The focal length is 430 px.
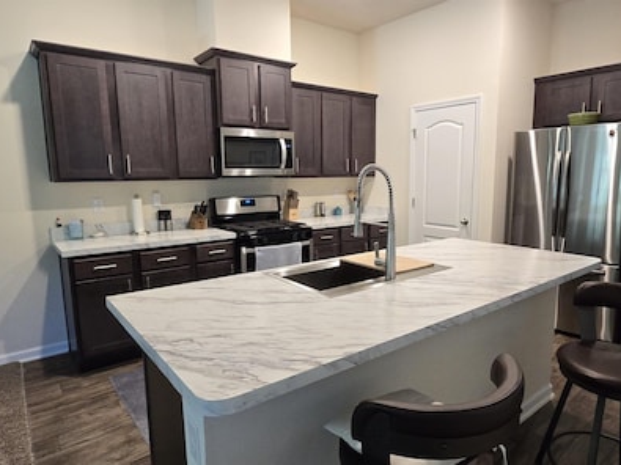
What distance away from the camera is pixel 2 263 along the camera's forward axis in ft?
10.5

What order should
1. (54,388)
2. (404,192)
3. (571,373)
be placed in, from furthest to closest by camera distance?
(404,192) > (54,388) > (571,373)

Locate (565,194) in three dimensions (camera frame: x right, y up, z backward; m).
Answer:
(2.03, 0.31, -3.35)

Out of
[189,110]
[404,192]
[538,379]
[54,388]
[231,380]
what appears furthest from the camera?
[404,192]

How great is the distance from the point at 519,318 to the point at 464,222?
77.1 inches

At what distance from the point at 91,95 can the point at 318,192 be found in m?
2.39

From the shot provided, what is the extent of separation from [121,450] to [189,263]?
144 cm

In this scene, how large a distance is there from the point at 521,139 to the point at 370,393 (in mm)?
2969

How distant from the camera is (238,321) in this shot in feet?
4.68

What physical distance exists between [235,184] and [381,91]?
78.1 inches

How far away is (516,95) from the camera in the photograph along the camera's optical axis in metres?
3.76

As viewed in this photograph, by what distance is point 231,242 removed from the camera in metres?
3.57

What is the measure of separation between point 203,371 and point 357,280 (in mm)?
1157

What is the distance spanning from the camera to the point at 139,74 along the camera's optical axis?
3285 mm

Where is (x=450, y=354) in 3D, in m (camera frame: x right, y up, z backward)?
(0.62, -0.53, -1.87)

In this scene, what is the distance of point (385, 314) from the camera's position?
144cm

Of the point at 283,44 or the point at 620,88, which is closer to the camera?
the point at 620,88

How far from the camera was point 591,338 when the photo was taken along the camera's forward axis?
1.88 m

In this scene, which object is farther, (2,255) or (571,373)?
(2,255)

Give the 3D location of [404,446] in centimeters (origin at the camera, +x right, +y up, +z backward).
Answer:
(21, -48, -96)

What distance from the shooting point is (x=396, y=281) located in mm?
1847

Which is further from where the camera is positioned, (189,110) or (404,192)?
(404,192)

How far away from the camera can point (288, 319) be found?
1423 mm
